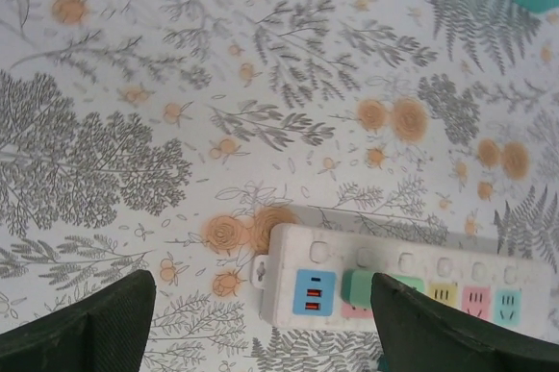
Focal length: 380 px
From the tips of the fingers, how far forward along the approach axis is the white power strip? approx. 108 mm
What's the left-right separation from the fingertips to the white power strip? right 233 mm
